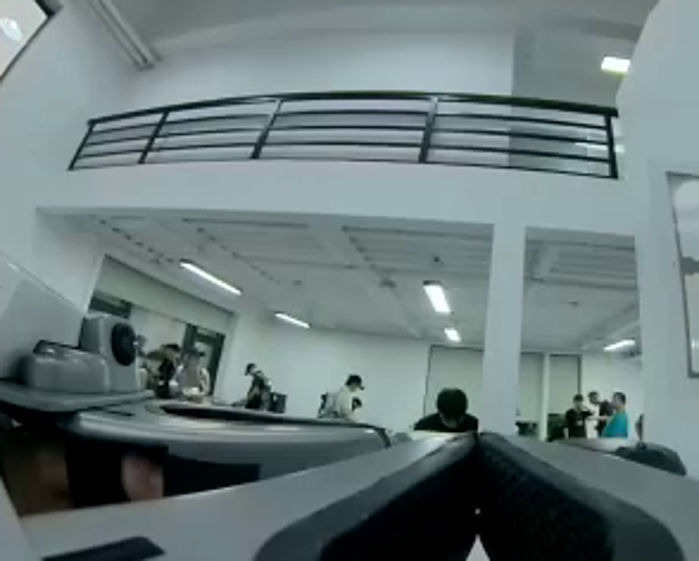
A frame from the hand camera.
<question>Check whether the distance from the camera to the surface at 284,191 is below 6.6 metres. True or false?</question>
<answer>true</answer>
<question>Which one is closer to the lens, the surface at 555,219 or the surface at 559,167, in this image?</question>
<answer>the surface at 555,219</answer>
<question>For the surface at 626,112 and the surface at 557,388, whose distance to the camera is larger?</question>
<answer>the surface at 557,388</answer>
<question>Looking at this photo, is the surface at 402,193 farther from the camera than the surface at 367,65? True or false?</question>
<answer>false</answer>
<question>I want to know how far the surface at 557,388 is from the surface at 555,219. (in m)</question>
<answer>3.92 metres</answer>
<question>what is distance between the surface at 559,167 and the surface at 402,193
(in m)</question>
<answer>1.27 metres</answer>
